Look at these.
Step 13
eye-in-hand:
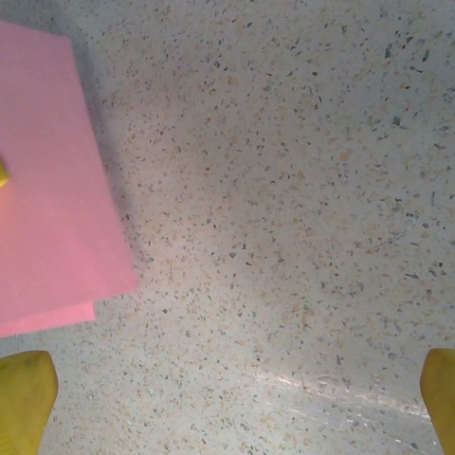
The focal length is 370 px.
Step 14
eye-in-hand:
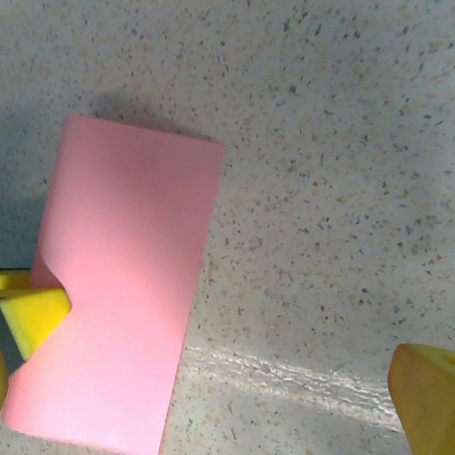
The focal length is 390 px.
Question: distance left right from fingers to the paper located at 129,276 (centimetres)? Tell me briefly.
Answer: Just about 3.6 centimeters left.

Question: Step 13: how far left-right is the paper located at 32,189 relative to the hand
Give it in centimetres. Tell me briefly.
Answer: For the paper located at 32,189: 11.7 centimeters left.

